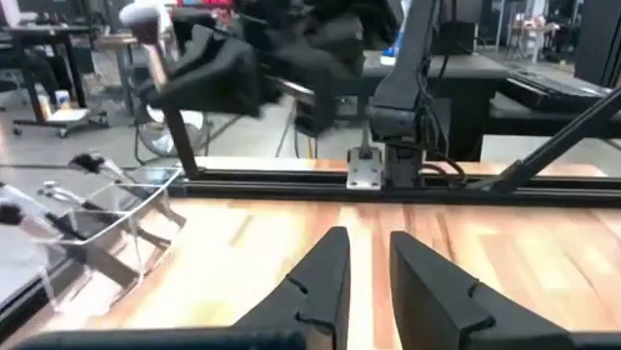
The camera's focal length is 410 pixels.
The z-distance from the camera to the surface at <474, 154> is 87.3 cm.
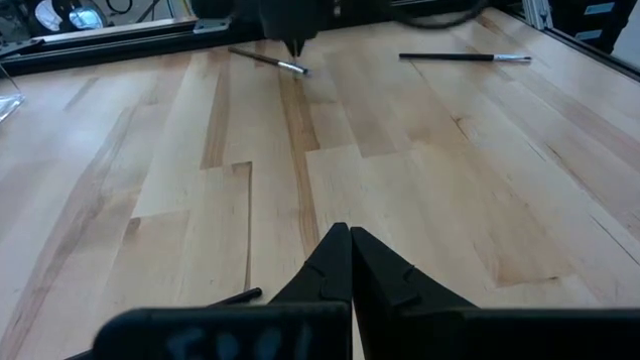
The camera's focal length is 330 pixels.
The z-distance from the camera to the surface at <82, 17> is 246.8 cm.
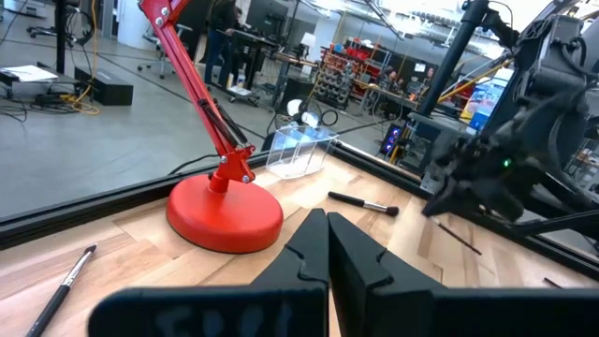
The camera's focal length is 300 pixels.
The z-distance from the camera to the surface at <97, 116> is 220.5 cm.
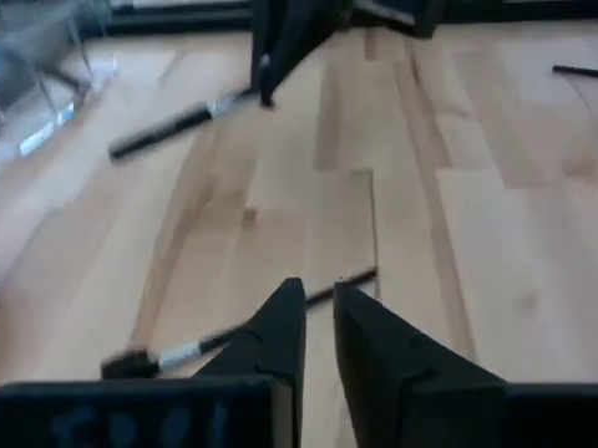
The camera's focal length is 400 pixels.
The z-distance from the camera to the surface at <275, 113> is 35.9 cm.
